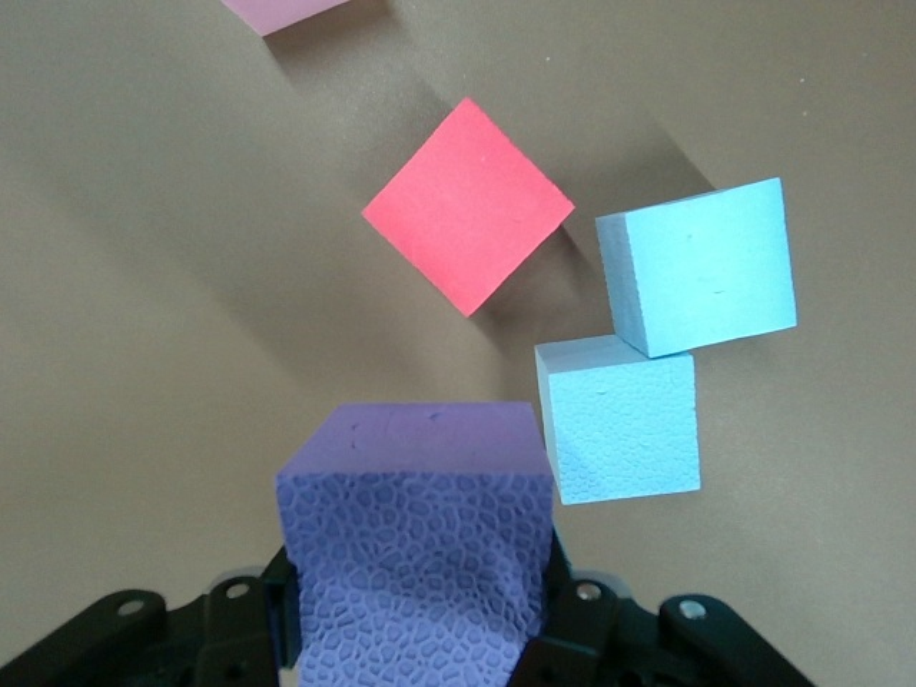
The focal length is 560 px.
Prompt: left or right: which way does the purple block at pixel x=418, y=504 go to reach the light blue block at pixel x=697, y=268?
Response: right

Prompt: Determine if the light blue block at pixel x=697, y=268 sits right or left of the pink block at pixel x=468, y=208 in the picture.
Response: right

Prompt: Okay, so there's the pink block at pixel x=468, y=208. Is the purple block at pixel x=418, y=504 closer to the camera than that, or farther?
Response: closer

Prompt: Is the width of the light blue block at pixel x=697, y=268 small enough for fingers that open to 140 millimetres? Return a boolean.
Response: true

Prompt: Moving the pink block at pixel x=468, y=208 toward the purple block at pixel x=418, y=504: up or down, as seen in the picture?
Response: down

